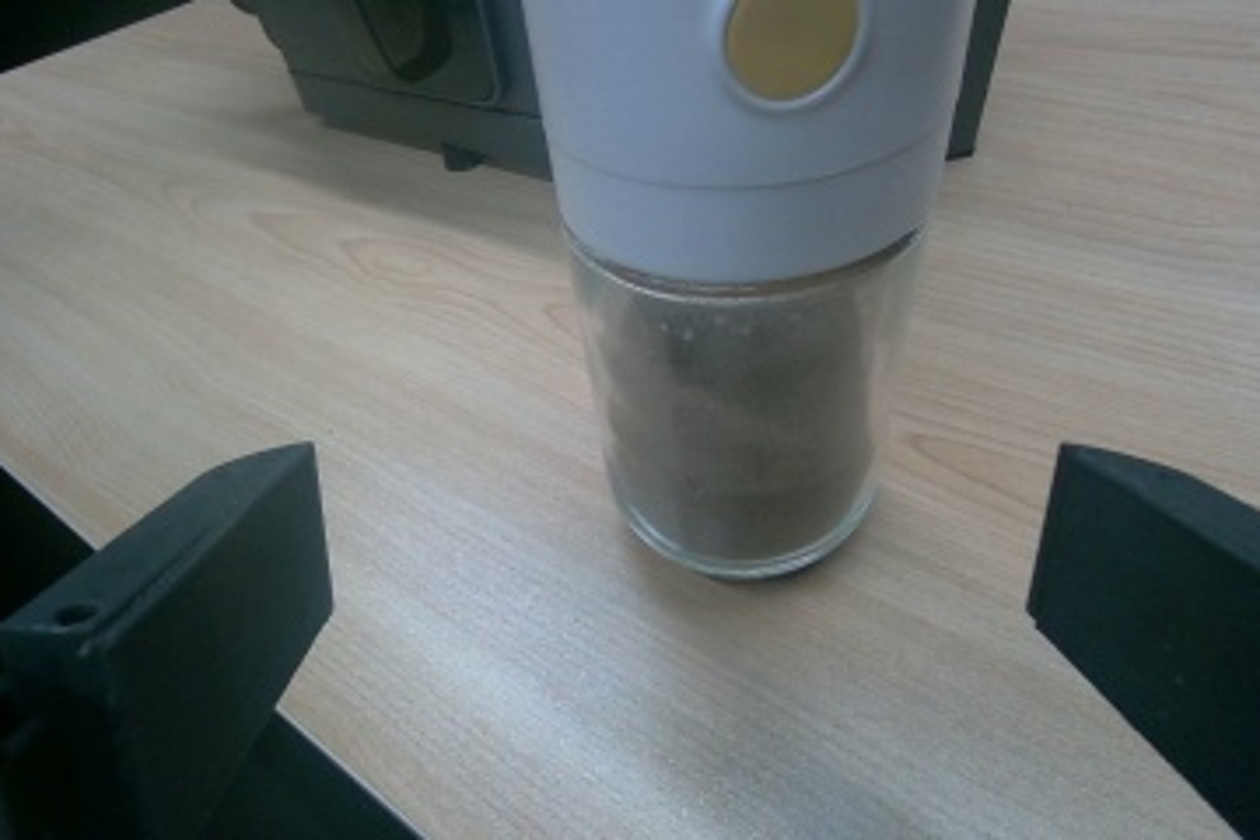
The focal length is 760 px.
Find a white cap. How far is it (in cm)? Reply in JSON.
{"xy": [750, 113], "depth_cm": 8.5}
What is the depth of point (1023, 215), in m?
0.248
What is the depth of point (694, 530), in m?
0.148
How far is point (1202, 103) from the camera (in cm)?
28.6
